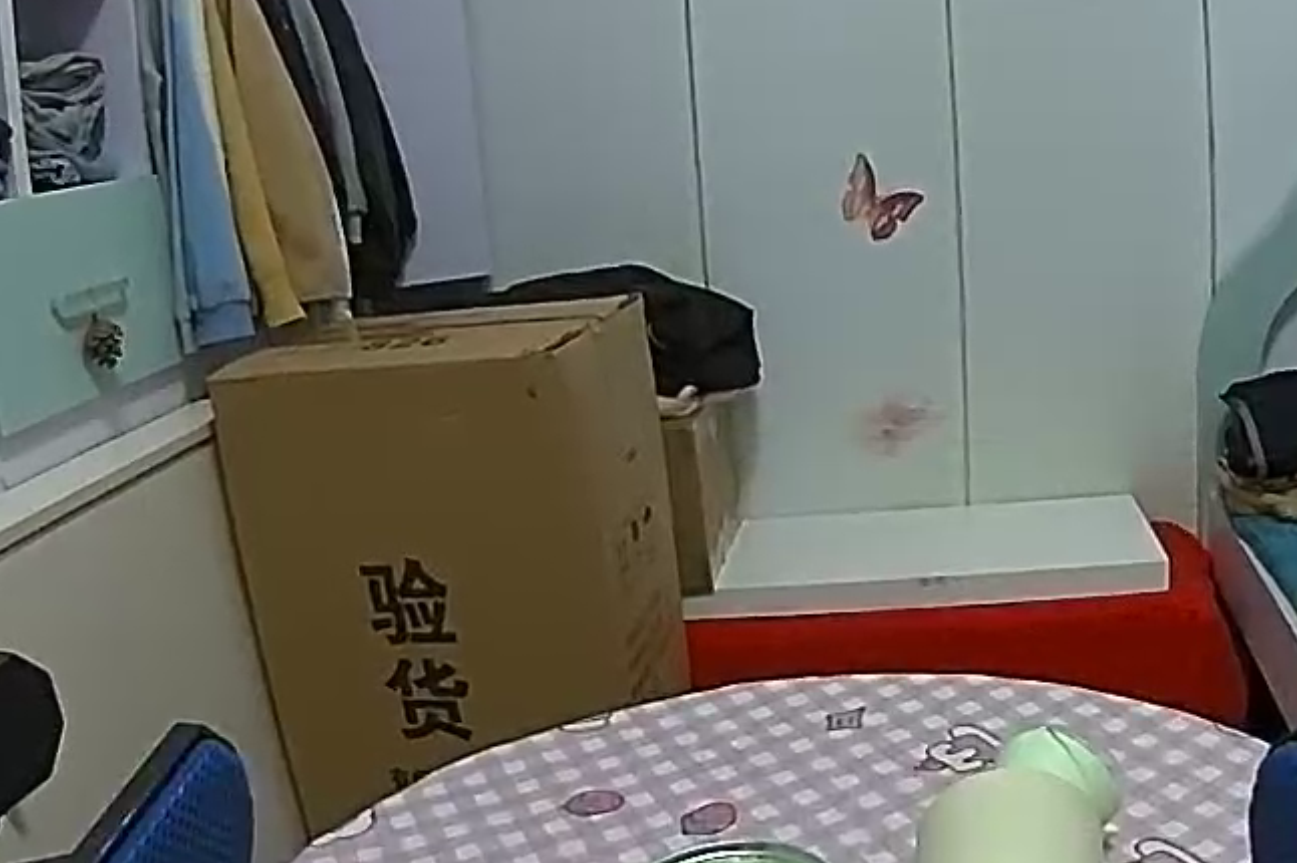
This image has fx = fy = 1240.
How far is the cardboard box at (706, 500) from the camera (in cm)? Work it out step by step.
Physical size ≈ 27.8 cm
Edge pixels: (706, 396), (706, 593)
Apparent size = 593 - 396 = 197 px
Depth = focal length * physical size / apparent size = 1240 * 27.8 / 197 = 175.0 cm
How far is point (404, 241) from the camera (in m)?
1.839
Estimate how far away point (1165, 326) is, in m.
1.865
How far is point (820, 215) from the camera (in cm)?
189.8
